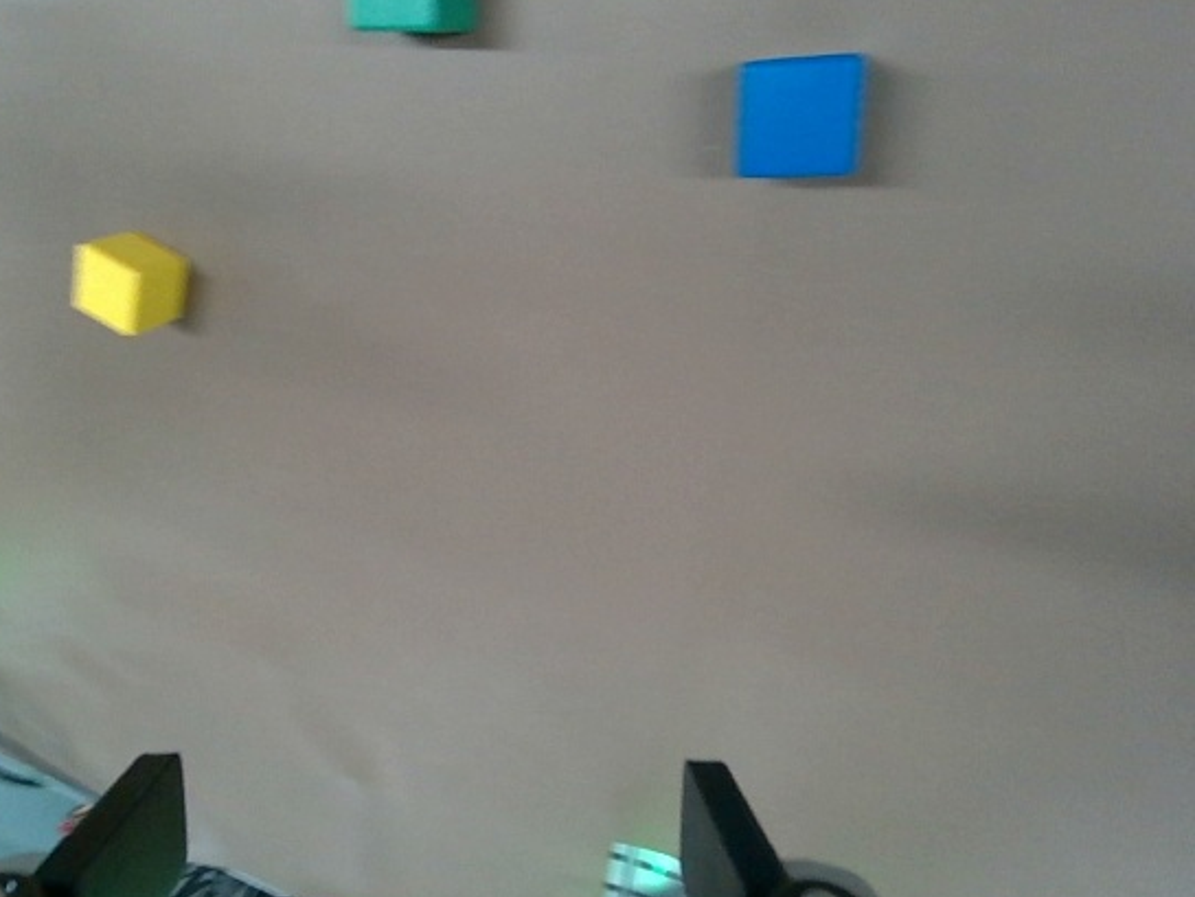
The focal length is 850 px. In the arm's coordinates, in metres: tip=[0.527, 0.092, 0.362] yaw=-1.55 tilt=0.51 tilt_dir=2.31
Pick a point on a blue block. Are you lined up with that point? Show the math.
Blue block: pixel (803, 104)
Spot straight below the gripper: (728, 313)
Offset right in the image ≈ 0.028 m
Offset up in the image ≈ 0.109 m
Image right, in the arm's axes = (cos(yaw), sin(yaw)) = (cos(-1.55), sin(-1.55)) = (0.021, -1.000)
Image up, in the arm's axes = (-sin(yaw), cos(yaw)) = (1.000, 0.021)
Move = offset right · image right + offset up · image up = 0.028 · (0.021, -1.000) + 0.109 · (1.000, 0.021) = (0.110, -0.026) m
Target = tip + move = (0.527, 0.092) + (0.110, -0.026) = (0.637, 0.066) m
Distance to move = √(0.110² + (-0.026)²) = 0.113 m
Lined up (within 0.02 m)? 0.113 ≥ 0.02, so no
